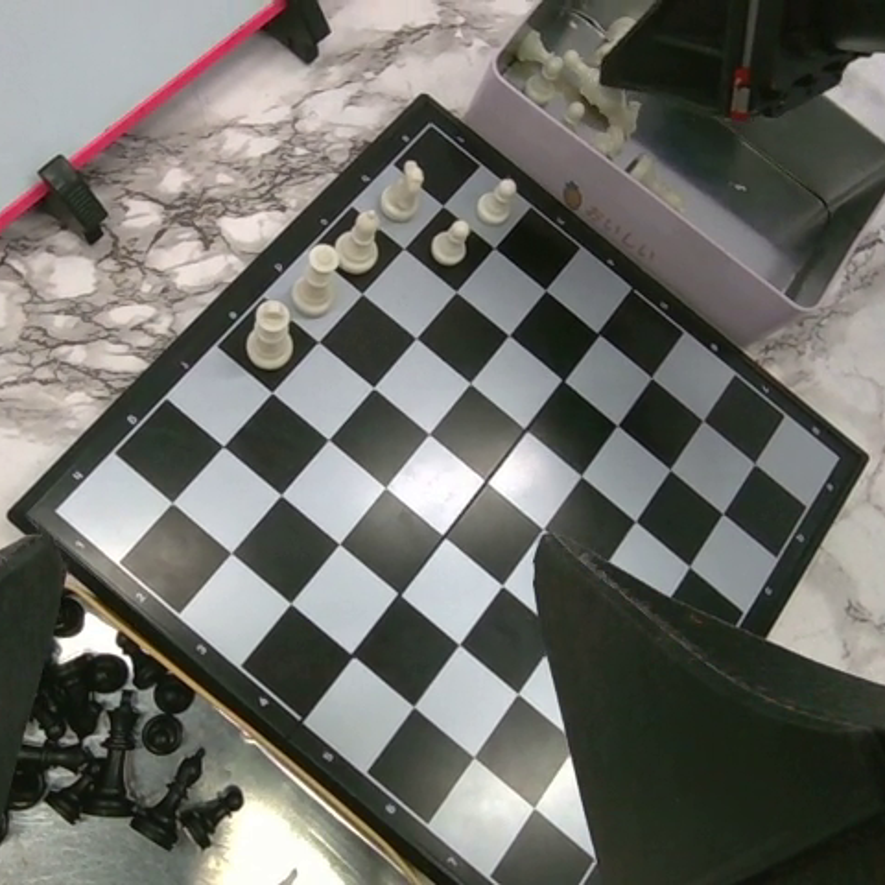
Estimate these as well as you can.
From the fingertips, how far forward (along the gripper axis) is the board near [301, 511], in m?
Still 0.114 m.
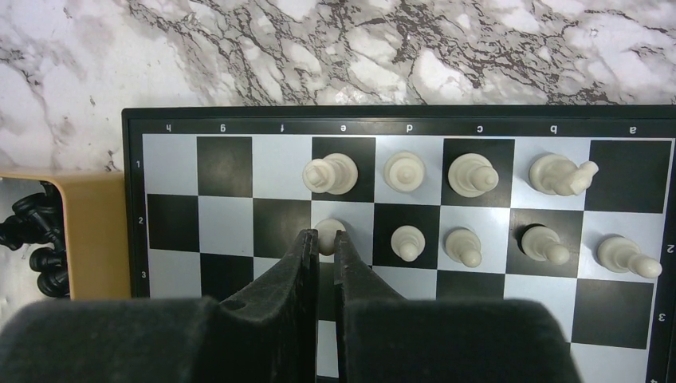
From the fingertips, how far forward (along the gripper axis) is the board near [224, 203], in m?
Still 0.033 m.
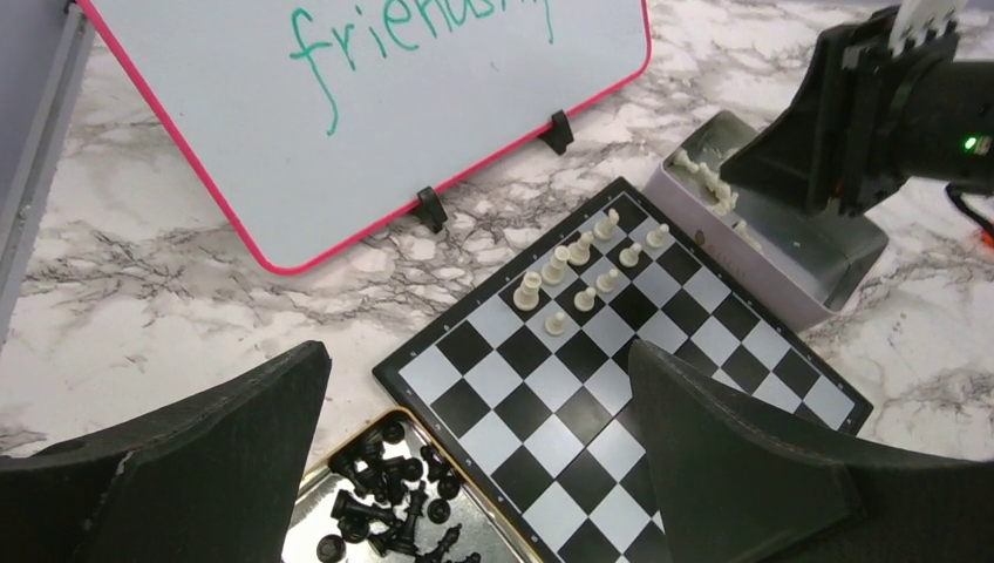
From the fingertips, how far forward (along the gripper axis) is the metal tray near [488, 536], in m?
Still 0.009 m.
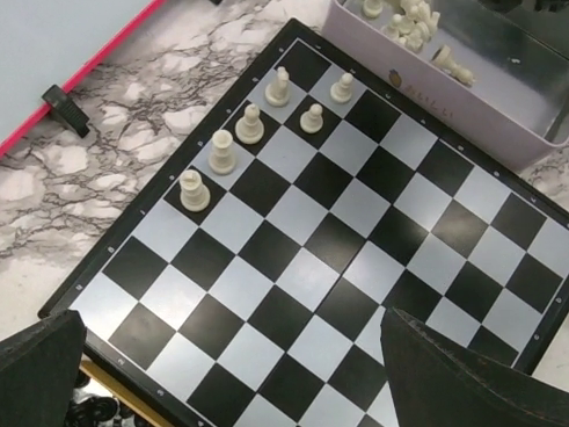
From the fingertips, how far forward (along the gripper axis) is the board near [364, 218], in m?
Still 0.161 m.
